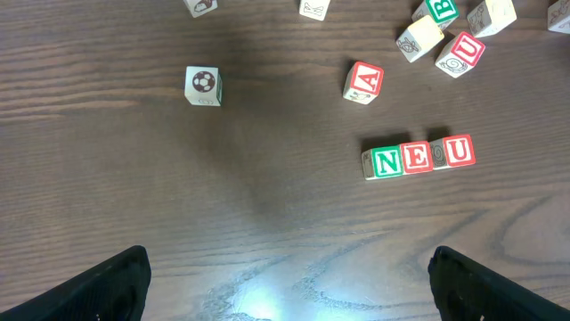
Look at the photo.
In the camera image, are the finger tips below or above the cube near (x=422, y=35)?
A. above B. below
B
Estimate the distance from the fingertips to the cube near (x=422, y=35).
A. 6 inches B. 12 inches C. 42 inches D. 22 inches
B
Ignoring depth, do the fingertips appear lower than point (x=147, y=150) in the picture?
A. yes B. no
A
